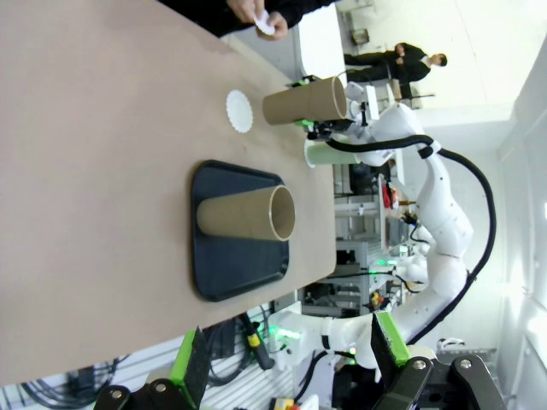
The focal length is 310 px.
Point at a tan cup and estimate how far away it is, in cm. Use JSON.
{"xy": [261, 213], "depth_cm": 45.4}
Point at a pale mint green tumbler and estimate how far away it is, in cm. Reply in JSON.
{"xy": [318, 153], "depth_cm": 94.0}
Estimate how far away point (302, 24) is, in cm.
97.7
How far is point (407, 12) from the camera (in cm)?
385.9
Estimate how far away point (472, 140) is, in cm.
351.9
